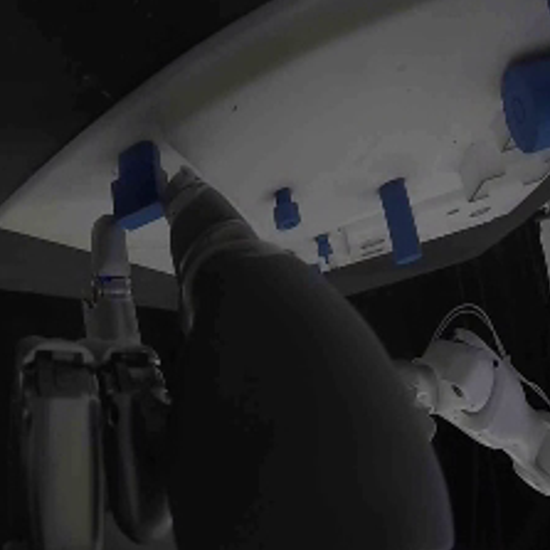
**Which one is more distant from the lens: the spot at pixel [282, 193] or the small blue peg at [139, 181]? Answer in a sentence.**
Seen from the camera, of the spot at pixel [282, 193] and the small blue peg at [139, 181] the further one is the spot at pixel [282, 193].

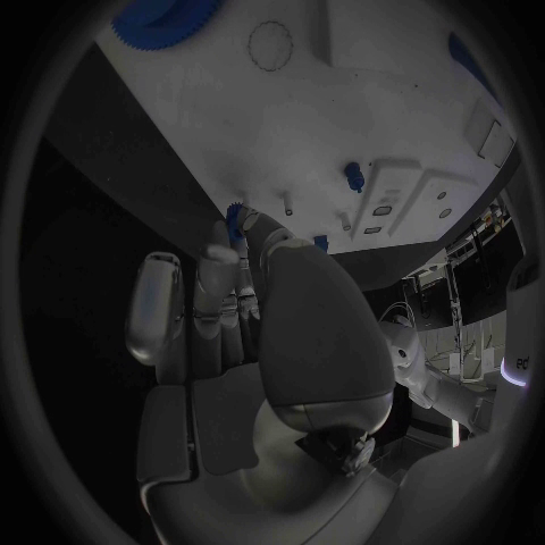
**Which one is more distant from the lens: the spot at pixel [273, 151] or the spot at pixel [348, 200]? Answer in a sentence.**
Seen from the camera, of the spot at pixel [273, 151] and the spot at pixel [348, 200] the further one is the spot at pixel [348, 200].

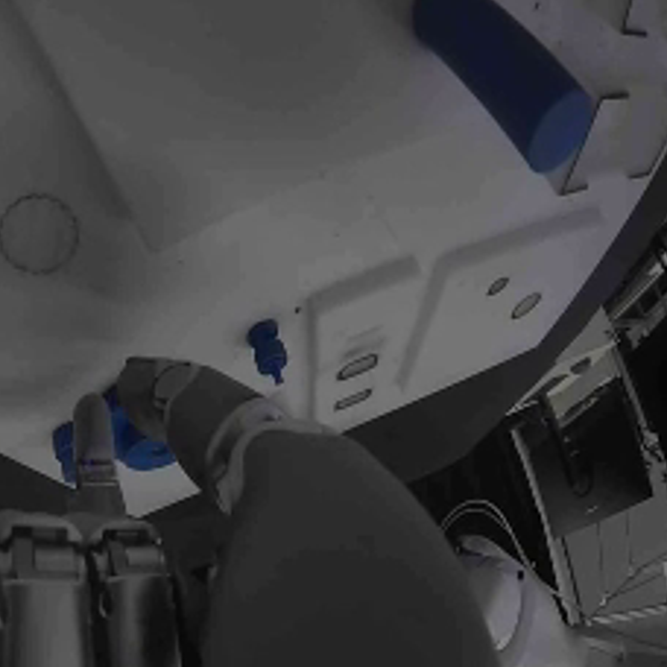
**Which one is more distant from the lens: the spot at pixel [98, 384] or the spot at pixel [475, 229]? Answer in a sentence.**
Seen from the camera, of the spot at pixel [98, 384] and the spot at pixel [475, 229] the further one is the spot at pixel [475, 229].

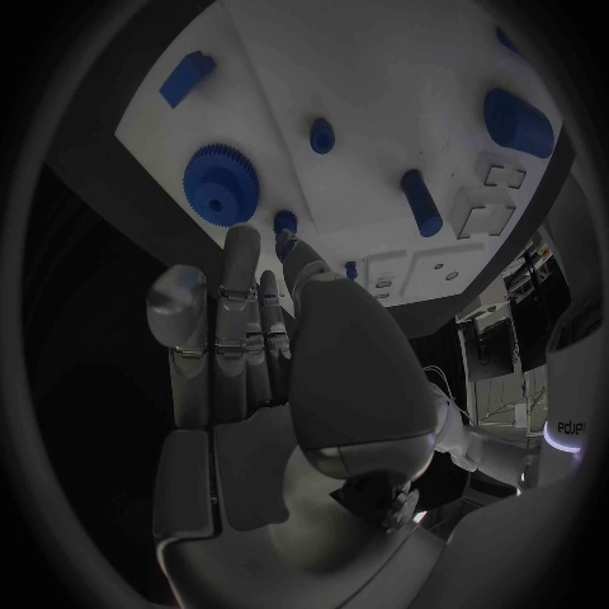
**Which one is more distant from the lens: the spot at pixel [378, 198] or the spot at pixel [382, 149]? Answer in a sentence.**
Seen from the camera, of the spot at pixel [378, 198] and the spot at pixel [382, 149] the further one is the spot at pixel [378, 198].

